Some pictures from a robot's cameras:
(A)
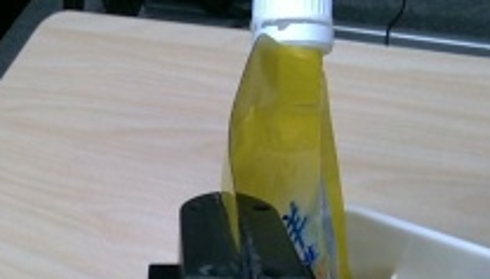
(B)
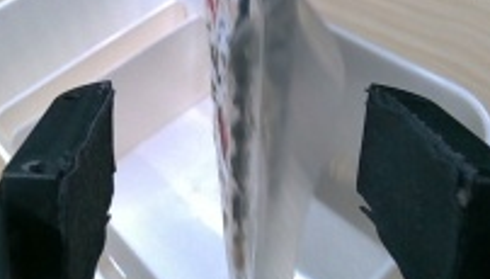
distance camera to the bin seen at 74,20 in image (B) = 307 millimetres
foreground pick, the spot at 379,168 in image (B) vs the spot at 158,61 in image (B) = the spot at 379,168 in image (B)
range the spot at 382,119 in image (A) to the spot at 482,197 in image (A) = 77 millimetres
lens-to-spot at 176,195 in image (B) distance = 295 millimetres
